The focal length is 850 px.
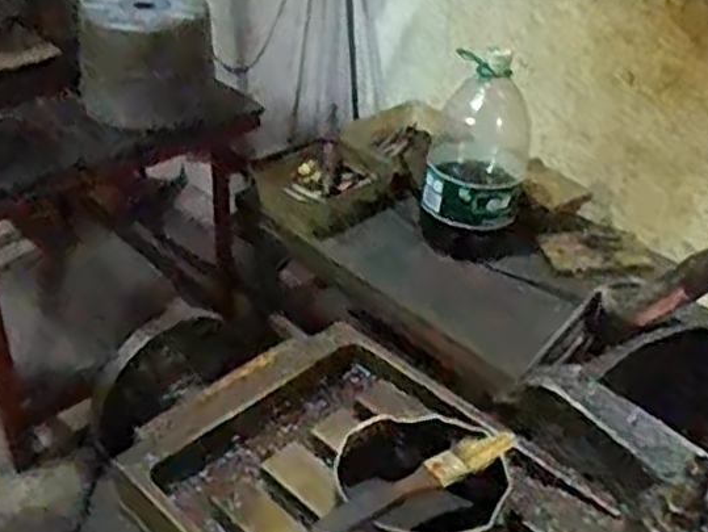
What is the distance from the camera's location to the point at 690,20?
62.96 inches

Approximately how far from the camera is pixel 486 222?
5.103 feet

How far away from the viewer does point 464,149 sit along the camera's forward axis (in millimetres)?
1604

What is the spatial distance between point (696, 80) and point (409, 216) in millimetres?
593

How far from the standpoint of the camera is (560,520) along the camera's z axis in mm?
546

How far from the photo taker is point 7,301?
200.6 cm

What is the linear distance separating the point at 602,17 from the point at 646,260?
493 millimetres

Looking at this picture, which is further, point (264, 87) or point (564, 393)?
point (264, 87)

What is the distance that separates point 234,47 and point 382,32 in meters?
0.387

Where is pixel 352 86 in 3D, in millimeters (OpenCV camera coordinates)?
(-5, -479, 2258)

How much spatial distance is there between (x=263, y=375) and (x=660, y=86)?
129.4 cm

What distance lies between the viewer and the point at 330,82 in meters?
2.270

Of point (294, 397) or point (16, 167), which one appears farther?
point (16, 167)

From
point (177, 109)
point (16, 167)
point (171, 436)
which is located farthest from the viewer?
point (177, 109)

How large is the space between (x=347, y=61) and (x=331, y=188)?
26.15 inches

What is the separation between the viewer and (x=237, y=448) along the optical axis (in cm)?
64.5

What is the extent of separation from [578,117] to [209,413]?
138.9cm

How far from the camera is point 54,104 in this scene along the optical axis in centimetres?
155.0

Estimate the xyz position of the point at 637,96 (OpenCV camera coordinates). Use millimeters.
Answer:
(564, -339, 1739)

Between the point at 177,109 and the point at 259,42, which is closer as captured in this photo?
the point at 177,109

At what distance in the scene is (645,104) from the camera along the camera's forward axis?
1.742 meters

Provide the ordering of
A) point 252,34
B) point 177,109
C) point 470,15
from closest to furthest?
1. point 177,109
2. point 470,15
3. point 252,34

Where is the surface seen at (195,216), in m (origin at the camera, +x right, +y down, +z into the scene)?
(-0.509, -0.160, 2.677)
